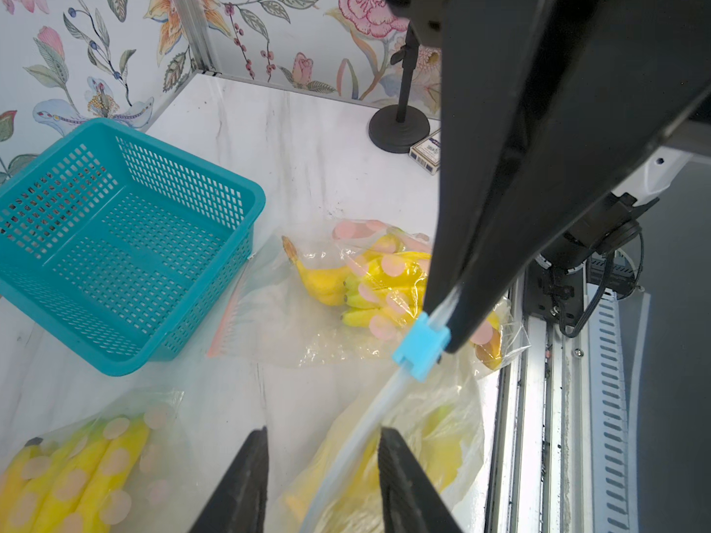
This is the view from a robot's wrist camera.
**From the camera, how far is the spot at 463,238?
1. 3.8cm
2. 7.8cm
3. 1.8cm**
2.

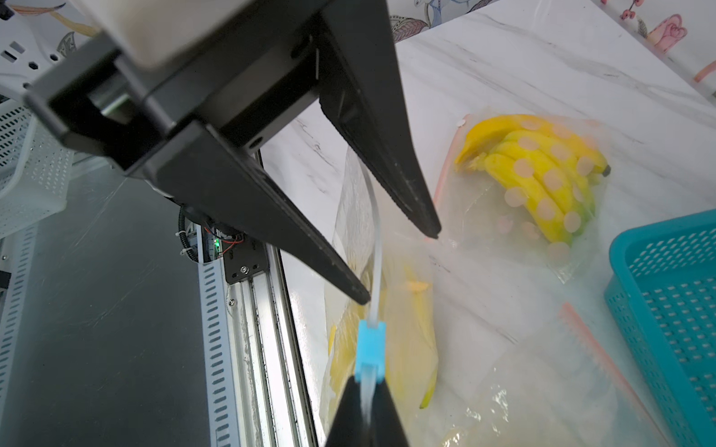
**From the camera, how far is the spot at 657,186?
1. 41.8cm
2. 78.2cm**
1.

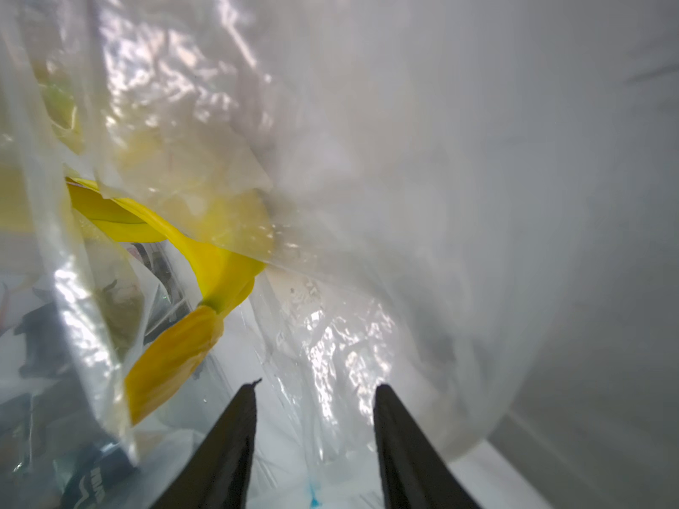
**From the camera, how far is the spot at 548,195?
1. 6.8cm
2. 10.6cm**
1.

